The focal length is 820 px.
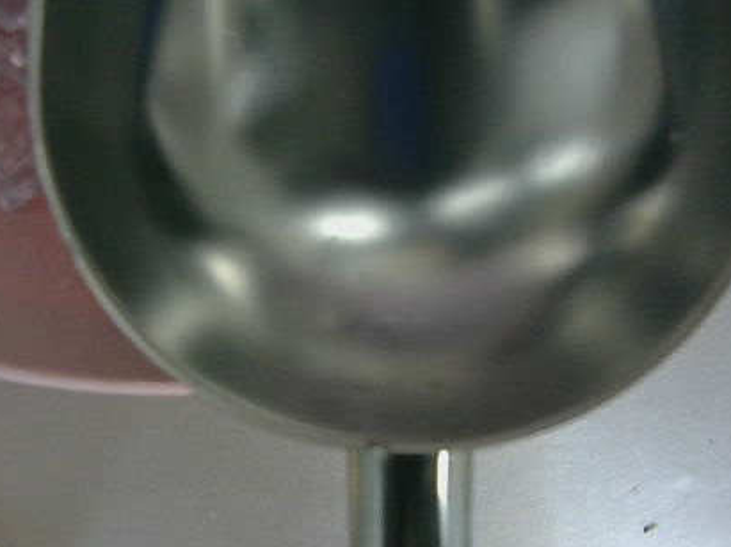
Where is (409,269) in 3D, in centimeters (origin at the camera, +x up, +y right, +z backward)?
(0.1, 0.6, -11.8)

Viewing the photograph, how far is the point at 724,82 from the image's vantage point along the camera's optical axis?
111 millimetres

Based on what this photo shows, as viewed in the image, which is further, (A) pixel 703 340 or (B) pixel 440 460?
(A) pixel 703 340

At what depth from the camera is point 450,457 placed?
0.111m

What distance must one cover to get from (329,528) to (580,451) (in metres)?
0.109

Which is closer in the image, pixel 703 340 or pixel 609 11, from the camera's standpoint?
pixel 609 11

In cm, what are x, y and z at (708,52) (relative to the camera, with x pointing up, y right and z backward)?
(3.0, 4.6, -11.1)

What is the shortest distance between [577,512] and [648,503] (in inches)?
1.25

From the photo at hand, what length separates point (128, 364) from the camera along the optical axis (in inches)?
5.93

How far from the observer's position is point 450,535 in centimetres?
11.1

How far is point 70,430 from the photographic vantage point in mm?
296

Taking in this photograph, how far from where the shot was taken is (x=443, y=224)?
0.119m

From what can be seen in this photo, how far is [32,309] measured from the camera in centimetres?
15.2

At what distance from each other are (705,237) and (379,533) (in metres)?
0.060

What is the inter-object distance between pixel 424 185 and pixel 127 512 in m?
0.260

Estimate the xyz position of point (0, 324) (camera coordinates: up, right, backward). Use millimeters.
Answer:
(-9, -67, -148)

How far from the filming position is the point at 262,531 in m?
0.349

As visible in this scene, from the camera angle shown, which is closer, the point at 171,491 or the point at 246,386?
the point at 246,386

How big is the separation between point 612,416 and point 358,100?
0.804 ft

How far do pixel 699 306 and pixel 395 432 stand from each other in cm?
4.6

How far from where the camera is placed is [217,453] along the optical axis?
0.314m
